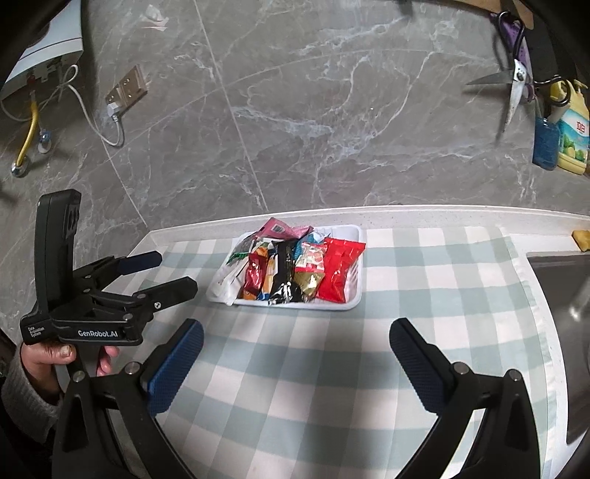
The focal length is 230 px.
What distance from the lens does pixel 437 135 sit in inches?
11.08

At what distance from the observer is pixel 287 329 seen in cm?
32.6

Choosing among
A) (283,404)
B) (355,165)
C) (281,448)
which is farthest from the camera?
(355,165)

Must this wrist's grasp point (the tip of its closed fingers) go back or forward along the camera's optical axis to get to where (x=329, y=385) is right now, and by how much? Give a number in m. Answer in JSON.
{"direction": "forward", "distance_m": 0.119}

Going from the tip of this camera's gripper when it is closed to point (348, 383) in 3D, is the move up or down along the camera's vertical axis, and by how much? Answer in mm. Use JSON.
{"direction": "down", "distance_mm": 123}

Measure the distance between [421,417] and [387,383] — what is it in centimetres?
6.6

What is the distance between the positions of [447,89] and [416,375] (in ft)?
1.273

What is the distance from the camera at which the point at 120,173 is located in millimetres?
495

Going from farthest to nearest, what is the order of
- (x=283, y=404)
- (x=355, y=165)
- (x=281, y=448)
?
(x=355, y=165), (x=283, y=404), (x=281, y=448)

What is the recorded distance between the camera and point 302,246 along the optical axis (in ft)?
1.245

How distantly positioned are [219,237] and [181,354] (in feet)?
1.644

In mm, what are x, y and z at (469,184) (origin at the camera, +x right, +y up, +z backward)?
(323, 131, -315)

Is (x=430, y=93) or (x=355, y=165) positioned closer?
(x=430, y=93)

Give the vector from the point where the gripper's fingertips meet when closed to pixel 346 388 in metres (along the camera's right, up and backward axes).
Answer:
(0.061, -0.128, -0.110)

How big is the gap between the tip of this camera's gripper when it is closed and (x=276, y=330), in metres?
0.218

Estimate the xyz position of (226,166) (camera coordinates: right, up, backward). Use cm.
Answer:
(-14.2, 18.1, -42.7)

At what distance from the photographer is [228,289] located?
1.184ft

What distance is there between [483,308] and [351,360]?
8.58 inches

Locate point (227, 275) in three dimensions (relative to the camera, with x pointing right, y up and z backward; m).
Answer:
(-0.117, -0.036, -0.375)

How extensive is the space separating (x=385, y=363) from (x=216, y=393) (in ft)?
0.779

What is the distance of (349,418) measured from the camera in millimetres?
209

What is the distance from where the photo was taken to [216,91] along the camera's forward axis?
31.4cm

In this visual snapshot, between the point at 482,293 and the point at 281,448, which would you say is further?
the point at 482,293

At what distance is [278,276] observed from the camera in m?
0.343

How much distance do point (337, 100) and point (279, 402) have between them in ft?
1.452

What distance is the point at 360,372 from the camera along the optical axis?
0.250m

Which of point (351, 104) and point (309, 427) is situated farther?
point (351, 104)
